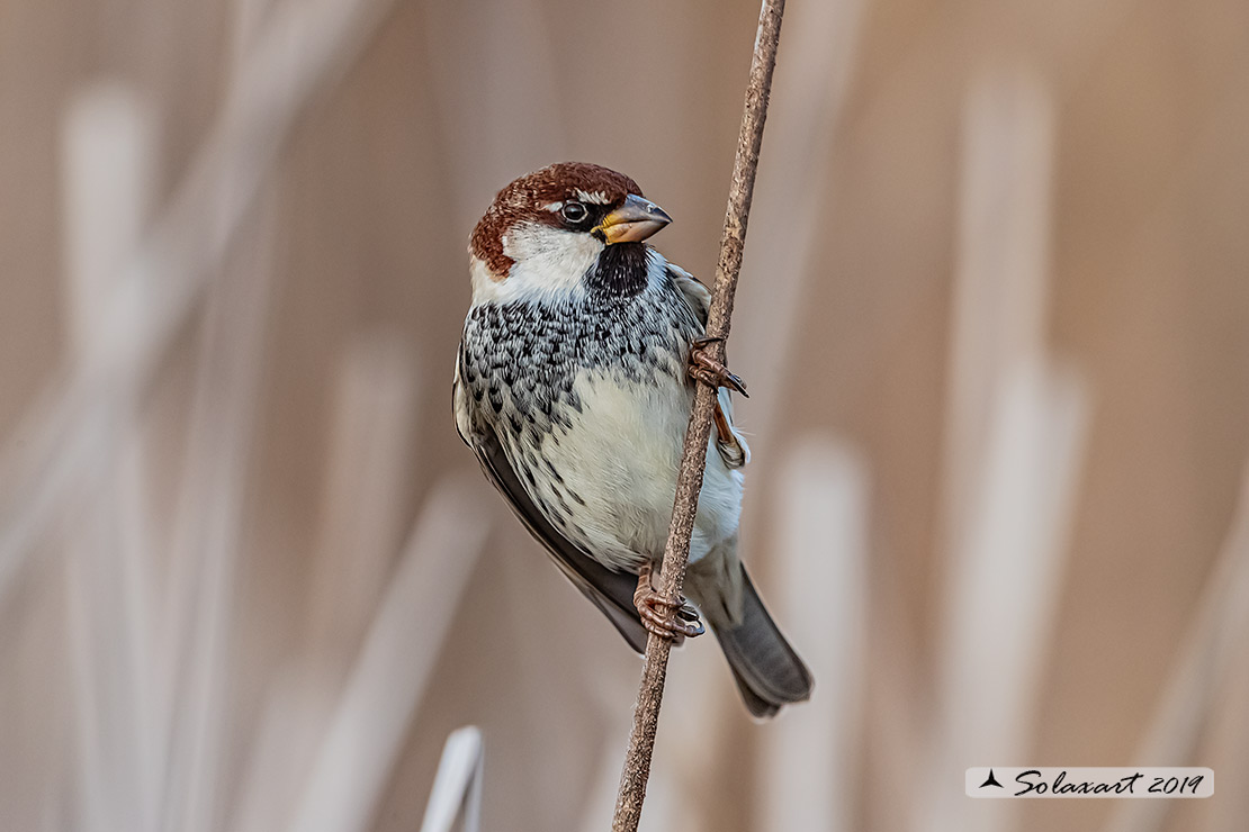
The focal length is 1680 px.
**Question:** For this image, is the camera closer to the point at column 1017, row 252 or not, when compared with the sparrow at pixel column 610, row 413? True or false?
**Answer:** false

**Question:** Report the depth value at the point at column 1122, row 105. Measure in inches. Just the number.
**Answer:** 16.6

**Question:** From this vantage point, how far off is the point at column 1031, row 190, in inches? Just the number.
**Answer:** 15.1

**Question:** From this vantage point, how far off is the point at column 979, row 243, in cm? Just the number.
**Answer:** 38.6

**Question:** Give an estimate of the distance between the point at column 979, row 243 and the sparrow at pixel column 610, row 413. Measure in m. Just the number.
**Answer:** 0.113

